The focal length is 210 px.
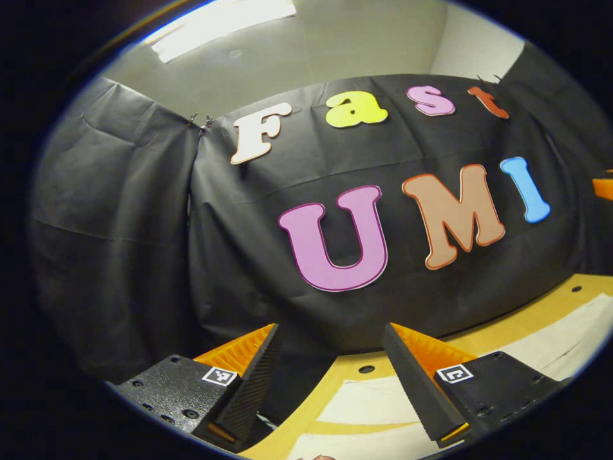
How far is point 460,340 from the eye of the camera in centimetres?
45.2

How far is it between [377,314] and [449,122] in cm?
86.3

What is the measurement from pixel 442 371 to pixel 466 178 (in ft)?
2.310

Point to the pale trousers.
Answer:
[366, 404]

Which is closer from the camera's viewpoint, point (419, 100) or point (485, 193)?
point (485, 193)

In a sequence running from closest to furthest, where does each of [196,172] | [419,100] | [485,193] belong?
[485,193], [419,100], [196,172]

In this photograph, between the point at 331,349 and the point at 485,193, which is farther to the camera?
the point at 331,349

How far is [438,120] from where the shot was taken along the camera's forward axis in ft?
1.916

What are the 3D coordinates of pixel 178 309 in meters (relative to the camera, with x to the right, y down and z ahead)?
(-0.512, 0.339, 0.633)

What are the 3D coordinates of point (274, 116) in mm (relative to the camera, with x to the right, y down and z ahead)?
(-172, -615, 850)

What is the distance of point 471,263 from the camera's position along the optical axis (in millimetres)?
488

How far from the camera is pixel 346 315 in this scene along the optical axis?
578 mm

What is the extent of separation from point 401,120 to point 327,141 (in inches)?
12.30

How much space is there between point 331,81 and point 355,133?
1.741 feet

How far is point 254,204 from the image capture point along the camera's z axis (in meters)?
0.735

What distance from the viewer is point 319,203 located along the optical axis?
63.6 centimetres

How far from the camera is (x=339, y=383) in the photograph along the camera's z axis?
0.468 m

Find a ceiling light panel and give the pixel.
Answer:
(225,17)

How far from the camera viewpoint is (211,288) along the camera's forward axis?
0.710 metres
